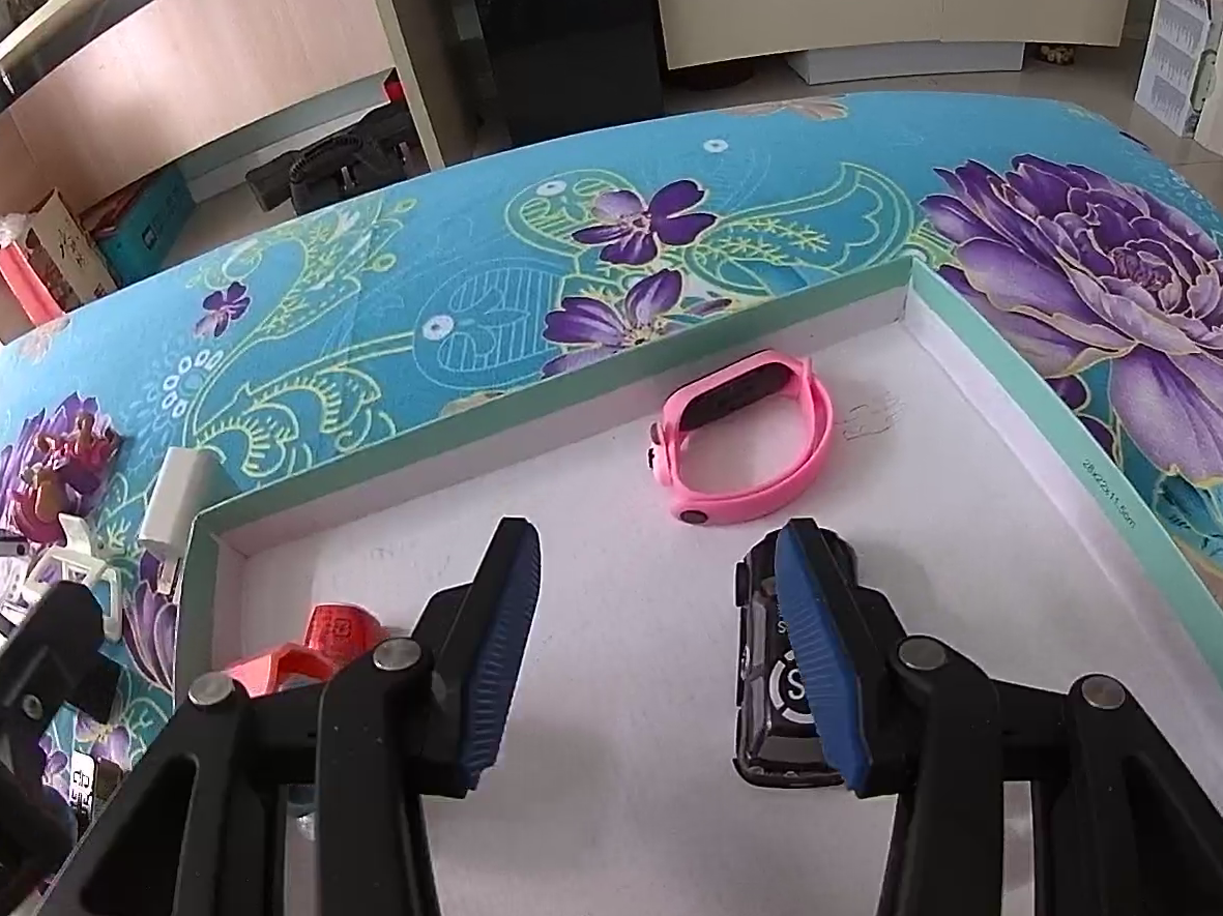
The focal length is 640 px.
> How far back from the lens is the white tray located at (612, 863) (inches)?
approx. 5.1in
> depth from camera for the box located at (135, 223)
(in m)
approx. 1.177m
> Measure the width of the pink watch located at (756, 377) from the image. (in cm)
approx. 6.3cm
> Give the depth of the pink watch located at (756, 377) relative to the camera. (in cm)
approx. 21.4cm
